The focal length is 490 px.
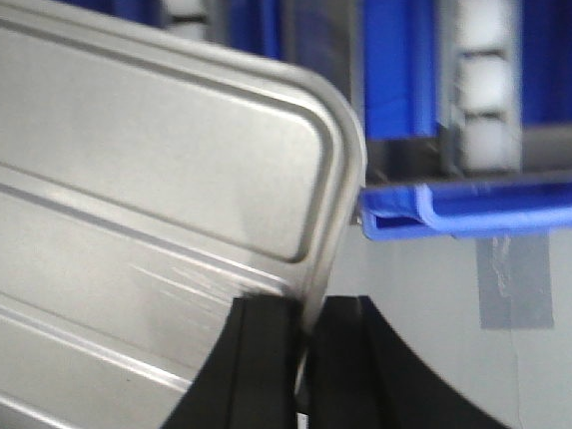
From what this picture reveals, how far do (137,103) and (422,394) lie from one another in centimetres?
8.5

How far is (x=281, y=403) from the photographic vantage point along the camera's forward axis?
0.075 meters

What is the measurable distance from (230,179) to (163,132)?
0.018 meters

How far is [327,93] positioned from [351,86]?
0.155m

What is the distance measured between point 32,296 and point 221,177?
0.210 ft

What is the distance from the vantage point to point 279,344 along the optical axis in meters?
0.092

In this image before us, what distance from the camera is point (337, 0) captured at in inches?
9.87

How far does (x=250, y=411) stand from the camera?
74 millimetres

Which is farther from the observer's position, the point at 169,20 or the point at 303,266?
the point at 169,20

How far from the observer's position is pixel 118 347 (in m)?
0.131

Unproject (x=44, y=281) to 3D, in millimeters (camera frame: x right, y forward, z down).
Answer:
(-65, 135, 18)

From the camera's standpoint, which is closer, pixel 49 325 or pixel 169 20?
pixel 49 325

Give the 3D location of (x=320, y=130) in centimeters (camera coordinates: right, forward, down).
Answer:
(0.8, 11.4, -2.0)

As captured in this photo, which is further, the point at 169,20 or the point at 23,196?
the point at 169,20

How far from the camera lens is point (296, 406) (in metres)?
0.084

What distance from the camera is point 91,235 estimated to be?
0.130 m

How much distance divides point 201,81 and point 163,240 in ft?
0.127

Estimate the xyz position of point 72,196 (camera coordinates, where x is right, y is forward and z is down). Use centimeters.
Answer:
(-5.4, 12.7, -0.5)

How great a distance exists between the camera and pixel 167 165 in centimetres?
11.6

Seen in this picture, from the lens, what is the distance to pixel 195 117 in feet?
0.368
